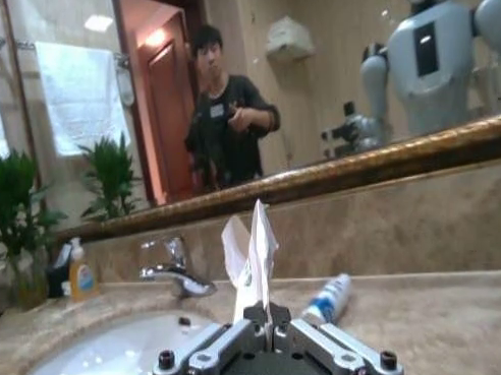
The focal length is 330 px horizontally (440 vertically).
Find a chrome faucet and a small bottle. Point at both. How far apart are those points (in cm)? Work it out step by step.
Chrome faucet: at (191, 287), depth ≈ 81.1 cm
Small bottle: at (325, 308), depth ≈ 47.3 cm
Offset in the image plane ≈ 25.1 cm
Depth offset = 81.1 - 47.3 = 33.8 cm
Total distance = sqrt(offset in the image plane^2 + depth offset^2) = sqrt(25.1^2 + 33.8^2) = 42.1 cm
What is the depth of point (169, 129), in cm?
269.7
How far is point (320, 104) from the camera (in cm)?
300.6
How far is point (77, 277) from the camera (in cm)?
113.6
